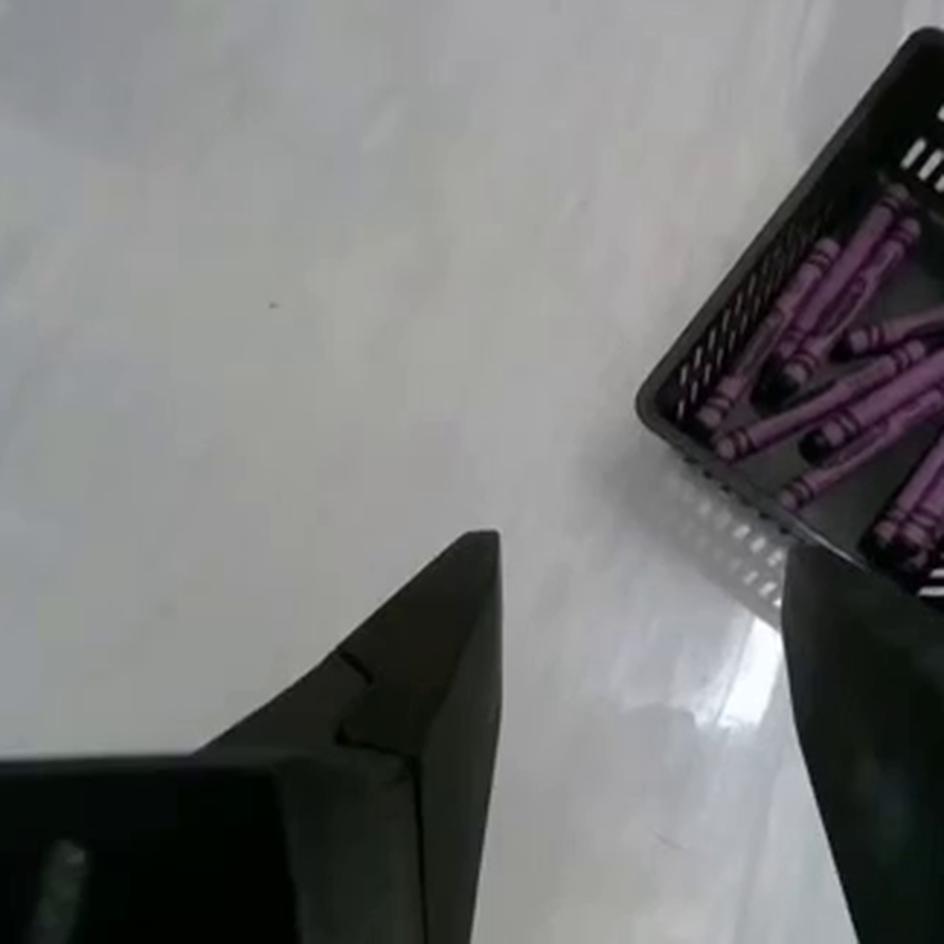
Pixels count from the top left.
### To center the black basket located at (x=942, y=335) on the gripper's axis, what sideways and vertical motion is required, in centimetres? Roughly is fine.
right 12 centimetres, down 3 centimetres

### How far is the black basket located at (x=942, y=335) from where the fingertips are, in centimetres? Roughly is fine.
24 centimetres

